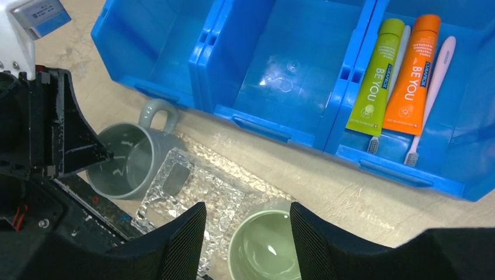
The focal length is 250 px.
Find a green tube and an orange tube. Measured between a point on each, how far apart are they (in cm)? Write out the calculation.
Green tube: at (365, 122), depth: about 31.6 cm
Orange tube: at (404, 113), depth: about 30.8 cm
Gap across the image: about 4.7 cm
Depth gap = 31.6 - 30.8 = 0.8 cm
Distance = sqrt(gap across the image^2 + depth gap^2) = sqrt(4.7^2 + 0.8^2) = 4.8 cm
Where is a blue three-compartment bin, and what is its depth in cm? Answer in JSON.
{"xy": [257, 61], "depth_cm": 37.5}
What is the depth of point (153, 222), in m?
0.28
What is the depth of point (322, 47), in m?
0.36
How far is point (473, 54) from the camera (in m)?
0.32
